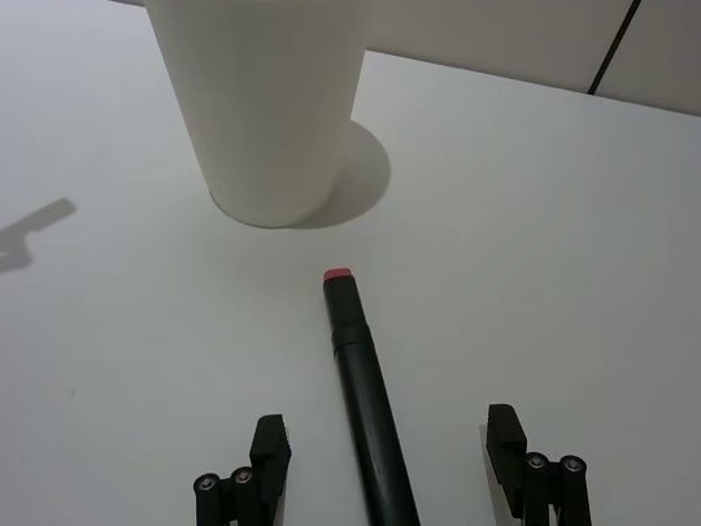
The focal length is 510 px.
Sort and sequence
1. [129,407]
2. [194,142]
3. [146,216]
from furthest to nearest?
1. [146,216]
2. [194,142]
3. [129,407]

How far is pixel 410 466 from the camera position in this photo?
0.597ft

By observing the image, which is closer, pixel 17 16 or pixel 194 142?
pixel 194 142

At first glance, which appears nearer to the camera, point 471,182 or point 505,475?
point 505,475

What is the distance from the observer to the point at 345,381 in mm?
185

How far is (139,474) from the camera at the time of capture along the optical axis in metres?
0.177

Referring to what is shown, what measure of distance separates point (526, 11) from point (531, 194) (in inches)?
4.90

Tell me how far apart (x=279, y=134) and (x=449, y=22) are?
0.188 metres

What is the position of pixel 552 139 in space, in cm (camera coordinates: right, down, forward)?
(11.5, -7.0, 28.6)

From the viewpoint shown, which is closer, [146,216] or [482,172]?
[146,216]

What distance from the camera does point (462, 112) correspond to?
0.964ft

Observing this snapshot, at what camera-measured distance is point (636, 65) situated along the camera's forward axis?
315 millimetres

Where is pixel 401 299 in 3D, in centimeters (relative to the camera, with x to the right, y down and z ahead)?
(2.3, 1.6, 22.4)

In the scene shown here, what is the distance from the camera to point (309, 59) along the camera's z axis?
6.56 inches

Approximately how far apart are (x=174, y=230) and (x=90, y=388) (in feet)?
0.257

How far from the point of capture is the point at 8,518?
16.7 cm

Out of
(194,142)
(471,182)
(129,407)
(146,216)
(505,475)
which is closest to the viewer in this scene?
(505,475)

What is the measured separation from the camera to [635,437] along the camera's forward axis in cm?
19.3

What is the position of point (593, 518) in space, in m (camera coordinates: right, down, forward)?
(0.087, 0.091, 0.174)

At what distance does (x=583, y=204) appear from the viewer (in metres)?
0.261

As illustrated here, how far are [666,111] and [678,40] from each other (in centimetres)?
4.0

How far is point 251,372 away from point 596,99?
0.262m

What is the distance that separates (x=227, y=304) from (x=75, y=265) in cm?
6.9
